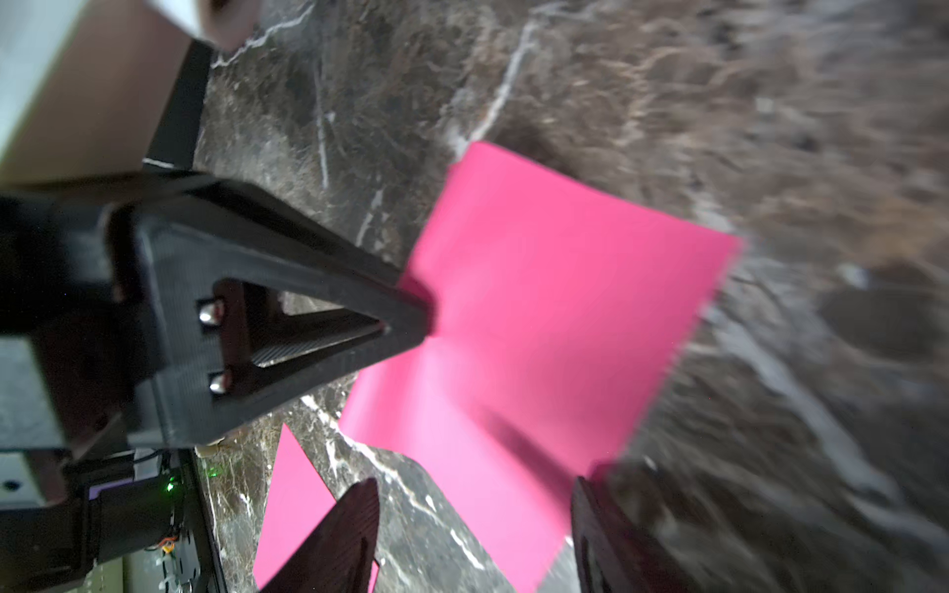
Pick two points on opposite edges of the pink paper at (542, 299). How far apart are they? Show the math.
Actual size ≈ 11.7 cm
Edges: (437, 484), (603, 194)
Apparent size = √((603 − 437)² + (484 − 194)²) = 334 px
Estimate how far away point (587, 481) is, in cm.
9.1
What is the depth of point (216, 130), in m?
0.379
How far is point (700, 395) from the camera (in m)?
0.083
